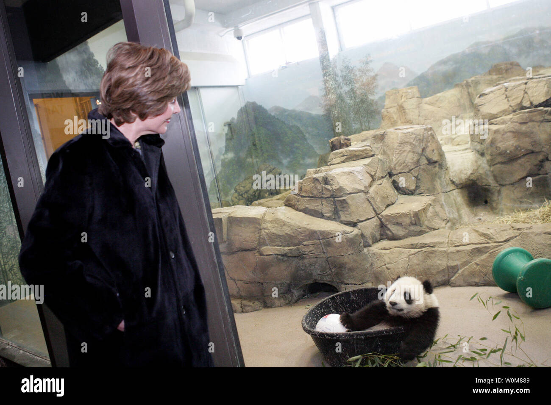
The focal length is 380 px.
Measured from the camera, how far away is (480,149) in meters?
1.70

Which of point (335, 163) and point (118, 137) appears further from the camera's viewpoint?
point (335, 163)

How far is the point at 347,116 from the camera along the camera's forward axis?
1813 mm

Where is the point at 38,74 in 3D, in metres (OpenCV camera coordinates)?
(-1.75, -0.95, 2.84)

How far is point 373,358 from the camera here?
1.78 m

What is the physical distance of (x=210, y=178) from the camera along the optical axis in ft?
6.51

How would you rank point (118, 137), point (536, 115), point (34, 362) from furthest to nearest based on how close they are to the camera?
1. point (34, 362)
2. point (536, 115)
3. point (118, 137)

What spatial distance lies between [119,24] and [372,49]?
127 cm

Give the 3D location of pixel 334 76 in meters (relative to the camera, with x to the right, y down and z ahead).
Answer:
(0.28, -0.60, 1.81)

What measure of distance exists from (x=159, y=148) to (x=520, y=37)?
1.54 m

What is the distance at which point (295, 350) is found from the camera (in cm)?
195

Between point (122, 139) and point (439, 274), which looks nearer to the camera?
point (122, 139)

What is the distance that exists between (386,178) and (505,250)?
0.60 meters

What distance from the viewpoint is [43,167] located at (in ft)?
9.37

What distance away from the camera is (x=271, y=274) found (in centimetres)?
209

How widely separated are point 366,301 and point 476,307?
0.51 metres

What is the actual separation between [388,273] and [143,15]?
164cm

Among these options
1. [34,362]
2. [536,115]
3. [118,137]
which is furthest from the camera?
[34,362]

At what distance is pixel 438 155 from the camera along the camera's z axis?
5.75 feet

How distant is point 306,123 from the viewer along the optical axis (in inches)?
73.5

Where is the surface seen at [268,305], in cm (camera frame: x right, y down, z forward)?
(-4, 55, 206)

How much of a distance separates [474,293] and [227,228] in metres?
1.23
